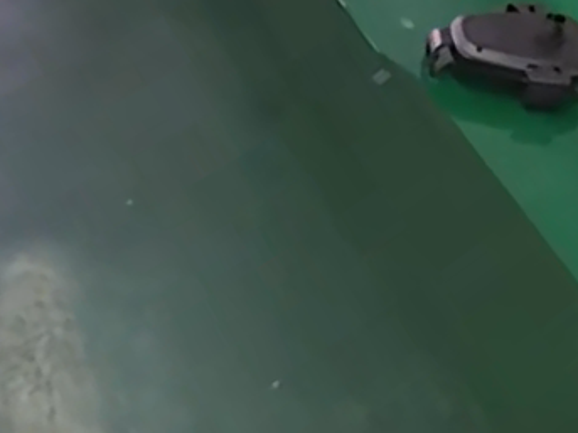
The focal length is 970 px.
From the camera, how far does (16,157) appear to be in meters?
0.571

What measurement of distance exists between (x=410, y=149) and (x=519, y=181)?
0.276ft

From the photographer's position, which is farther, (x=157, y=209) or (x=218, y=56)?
(x=218, y=56)

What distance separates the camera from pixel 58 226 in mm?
536

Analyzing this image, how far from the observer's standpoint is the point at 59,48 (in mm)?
646

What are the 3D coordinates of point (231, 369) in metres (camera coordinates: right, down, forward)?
(-0.027, 0.073, 0.489)

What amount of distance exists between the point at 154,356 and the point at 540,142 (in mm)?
309

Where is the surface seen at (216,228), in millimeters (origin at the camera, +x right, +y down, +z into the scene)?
(-39, 6, 544)

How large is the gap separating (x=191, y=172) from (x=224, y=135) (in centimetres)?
3.2

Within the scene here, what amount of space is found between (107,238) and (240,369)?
10.7 centimetres

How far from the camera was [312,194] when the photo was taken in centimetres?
56.1

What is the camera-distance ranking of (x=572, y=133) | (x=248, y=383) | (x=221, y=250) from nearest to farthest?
(x=248, y=383) → (x=221, y=250) → (x=572, y=133)

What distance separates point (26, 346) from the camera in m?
0.491

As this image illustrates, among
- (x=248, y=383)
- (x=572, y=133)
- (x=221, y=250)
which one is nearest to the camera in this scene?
(x=248, y=383)

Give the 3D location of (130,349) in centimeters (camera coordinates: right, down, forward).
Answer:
(-7.6, 6.3, 49.4)

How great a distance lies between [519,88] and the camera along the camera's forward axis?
0.626 m

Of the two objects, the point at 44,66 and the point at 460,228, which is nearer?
the point at 460,228

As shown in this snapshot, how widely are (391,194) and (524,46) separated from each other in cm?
17.2

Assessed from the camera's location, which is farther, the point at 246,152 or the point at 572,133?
the point at 572,133

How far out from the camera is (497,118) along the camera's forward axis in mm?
657

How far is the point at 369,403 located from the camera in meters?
0.478

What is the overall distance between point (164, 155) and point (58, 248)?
0.269 ft

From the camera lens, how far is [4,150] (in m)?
0.579
